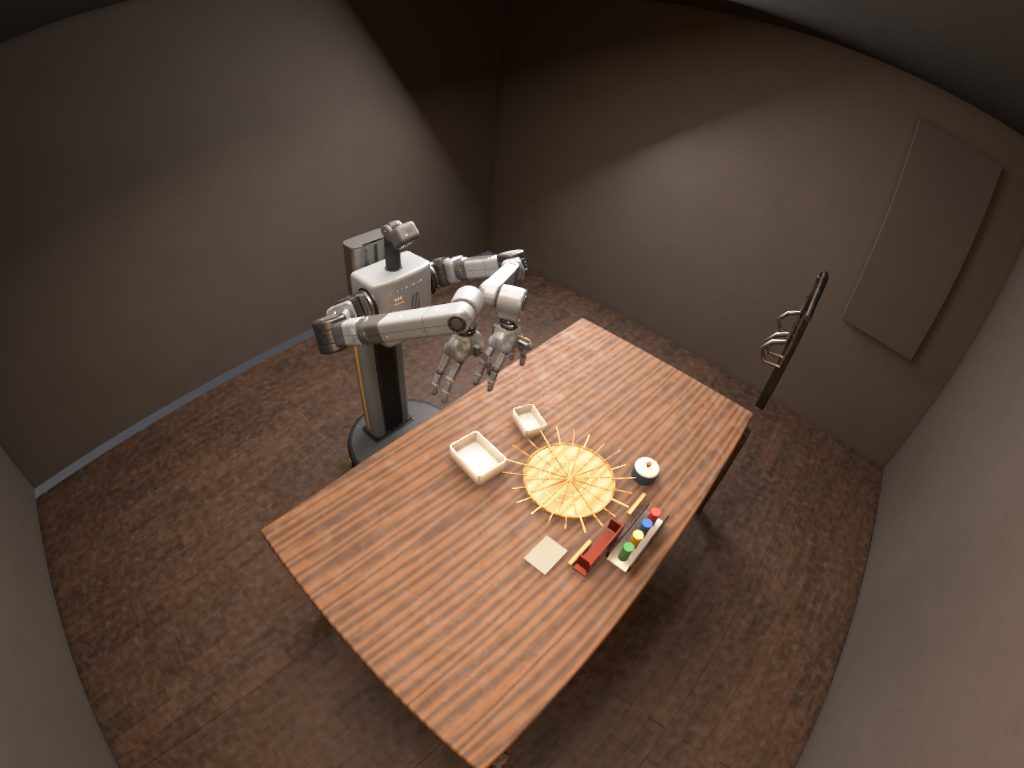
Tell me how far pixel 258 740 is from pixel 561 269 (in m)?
4.095

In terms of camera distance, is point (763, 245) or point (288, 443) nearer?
point (288, 443)

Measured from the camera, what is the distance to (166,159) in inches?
76.64

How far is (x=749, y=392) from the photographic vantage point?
334.1 centimetres

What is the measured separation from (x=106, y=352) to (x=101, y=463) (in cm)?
75.1

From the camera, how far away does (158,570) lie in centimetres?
183.2

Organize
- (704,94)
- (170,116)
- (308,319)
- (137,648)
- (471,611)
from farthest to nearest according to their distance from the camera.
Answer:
(308,319) → (704,94) → (170,116) → (137,648) → (471,611)

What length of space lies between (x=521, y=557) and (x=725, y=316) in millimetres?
2680

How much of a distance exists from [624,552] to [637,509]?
0.246m

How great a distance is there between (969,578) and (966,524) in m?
0.343

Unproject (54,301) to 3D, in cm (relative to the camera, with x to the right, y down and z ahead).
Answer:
(-262.7, -47.4, 173.9)

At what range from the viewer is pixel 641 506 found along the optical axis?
1615mm

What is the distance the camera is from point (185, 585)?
5.950ft

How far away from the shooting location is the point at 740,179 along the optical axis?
8.904 feet

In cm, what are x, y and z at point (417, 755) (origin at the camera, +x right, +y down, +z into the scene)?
(-38.0, 149.4, 144.0)

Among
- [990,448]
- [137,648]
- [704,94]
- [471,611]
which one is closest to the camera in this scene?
[471,611]

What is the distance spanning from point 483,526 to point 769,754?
68.97 inches

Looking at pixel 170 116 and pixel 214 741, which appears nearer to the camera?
pixel 214 741

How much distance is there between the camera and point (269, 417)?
273.6 centimetres

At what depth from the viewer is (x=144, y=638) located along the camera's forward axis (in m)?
1.544

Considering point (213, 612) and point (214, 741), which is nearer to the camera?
point (214, 741)

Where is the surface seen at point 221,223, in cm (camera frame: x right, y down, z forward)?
(-184.2, -101.8, 245.3)

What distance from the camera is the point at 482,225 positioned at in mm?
4432
